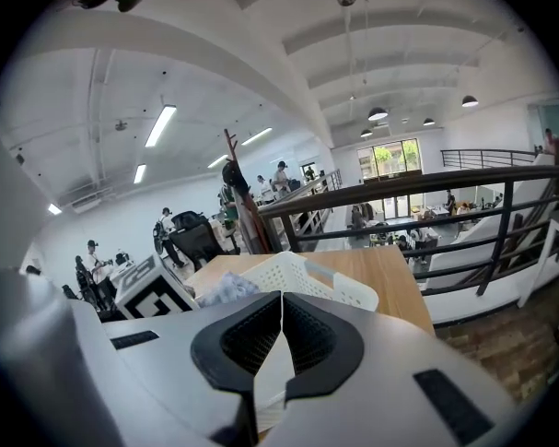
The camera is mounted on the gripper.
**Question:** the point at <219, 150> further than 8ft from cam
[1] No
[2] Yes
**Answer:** 2

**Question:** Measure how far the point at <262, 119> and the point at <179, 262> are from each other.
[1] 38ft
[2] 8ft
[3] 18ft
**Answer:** 3

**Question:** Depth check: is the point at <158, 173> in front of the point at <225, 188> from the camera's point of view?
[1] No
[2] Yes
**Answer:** 1

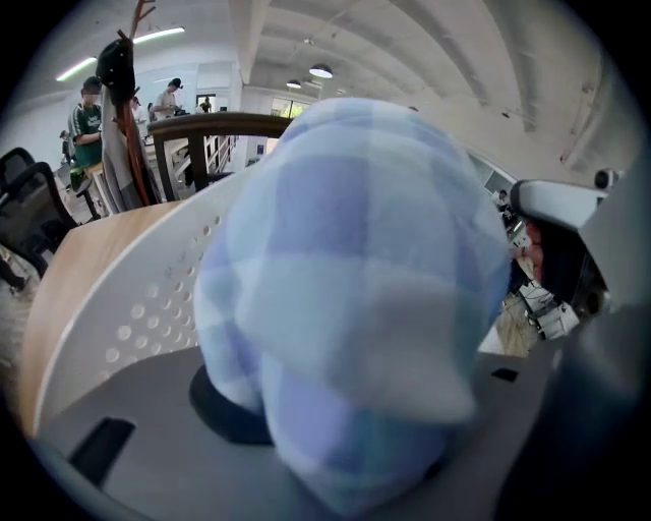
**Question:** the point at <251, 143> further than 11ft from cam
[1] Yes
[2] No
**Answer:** 1

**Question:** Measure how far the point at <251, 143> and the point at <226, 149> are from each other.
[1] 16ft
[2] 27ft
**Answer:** 1

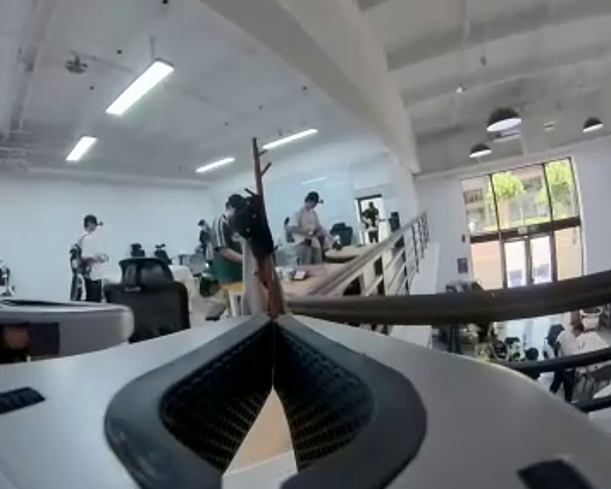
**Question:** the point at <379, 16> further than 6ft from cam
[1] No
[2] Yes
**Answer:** 2

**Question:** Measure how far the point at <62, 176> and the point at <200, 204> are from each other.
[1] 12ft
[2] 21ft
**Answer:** 1

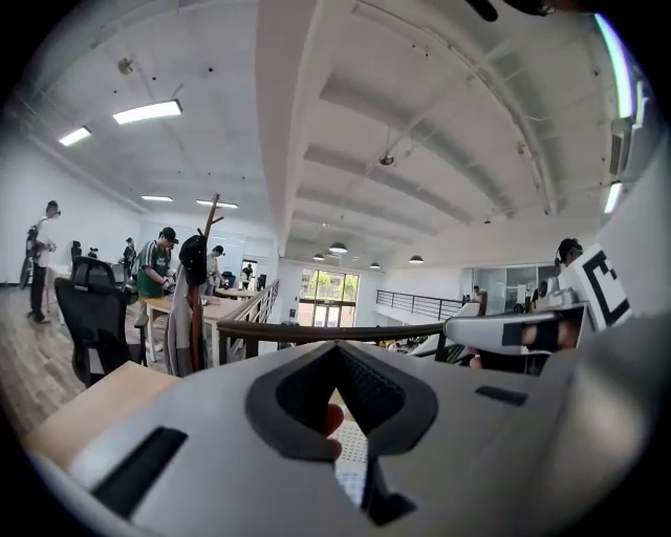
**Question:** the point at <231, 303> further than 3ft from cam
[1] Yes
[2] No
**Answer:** 1

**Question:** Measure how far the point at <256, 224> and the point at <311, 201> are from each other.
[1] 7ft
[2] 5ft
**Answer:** 1

